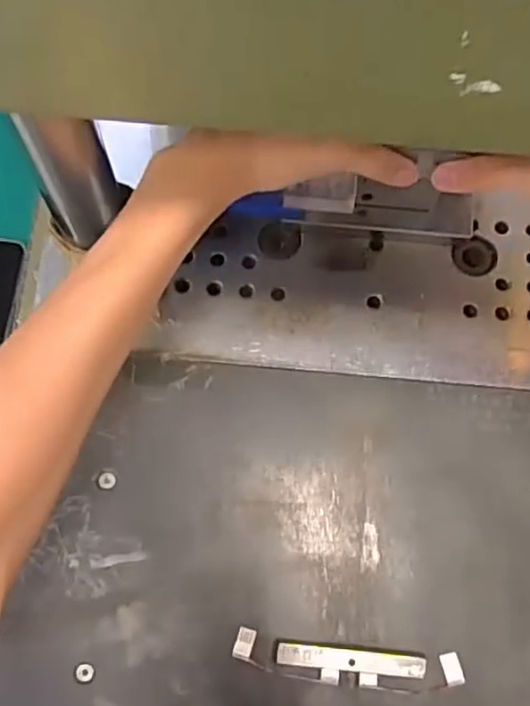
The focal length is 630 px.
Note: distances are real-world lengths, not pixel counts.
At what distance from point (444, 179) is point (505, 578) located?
271 mm

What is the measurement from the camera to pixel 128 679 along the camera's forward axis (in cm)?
39.6

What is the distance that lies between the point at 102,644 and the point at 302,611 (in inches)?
5.46

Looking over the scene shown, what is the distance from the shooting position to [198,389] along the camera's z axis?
46.6 cm

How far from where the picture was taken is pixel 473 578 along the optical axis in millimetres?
423

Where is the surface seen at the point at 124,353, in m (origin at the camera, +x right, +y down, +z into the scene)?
(-0.074, 0.002, 0.335)

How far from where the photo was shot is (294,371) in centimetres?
46.9

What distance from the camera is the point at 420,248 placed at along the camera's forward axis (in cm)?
51.3

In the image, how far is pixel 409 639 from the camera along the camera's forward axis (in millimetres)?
407

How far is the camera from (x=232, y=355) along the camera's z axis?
0.474 m

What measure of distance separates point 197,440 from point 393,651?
0.197 meters

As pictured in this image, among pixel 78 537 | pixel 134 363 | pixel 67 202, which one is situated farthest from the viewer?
pixel 134 363

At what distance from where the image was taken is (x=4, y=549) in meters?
0.280

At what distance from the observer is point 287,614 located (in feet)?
1.348

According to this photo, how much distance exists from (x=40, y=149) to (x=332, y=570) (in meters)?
0.314

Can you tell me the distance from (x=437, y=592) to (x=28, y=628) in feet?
0.929

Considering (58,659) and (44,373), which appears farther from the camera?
(58,659)

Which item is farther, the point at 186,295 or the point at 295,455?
the point at 186,295

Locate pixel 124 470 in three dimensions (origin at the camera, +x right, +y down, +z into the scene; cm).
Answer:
(-10.1, 8.7, 44.7)

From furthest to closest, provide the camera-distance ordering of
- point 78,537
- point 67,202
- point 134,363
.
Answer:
point 134,363
point 78,537
point 67,202

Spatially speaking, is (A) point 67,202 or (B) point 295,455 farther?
(B) point 295,455

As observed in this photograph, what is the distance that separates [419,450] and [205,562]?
0.173 metres

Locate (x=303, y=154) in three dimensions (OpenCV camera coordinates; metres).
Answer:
(0.022, -0.110, 0.375)
